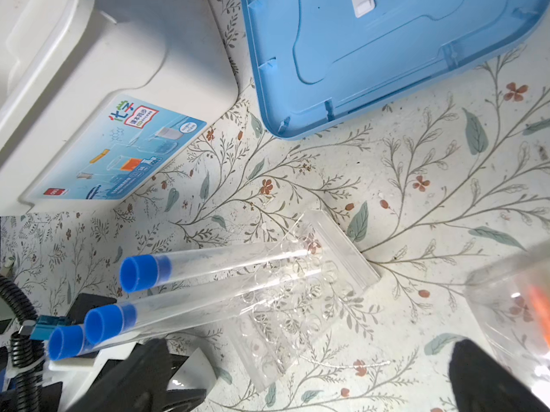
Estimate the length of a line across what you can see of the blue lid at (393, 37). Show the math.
Real size ≈ 25.9 cm
Endpoints: (247, 37), (524, 37)
Apparent size = 524 - 247 = 277 px
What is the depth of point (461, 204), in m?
0.22
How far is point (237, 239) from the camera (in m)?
0.32
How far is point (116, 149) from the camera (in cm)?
30.9
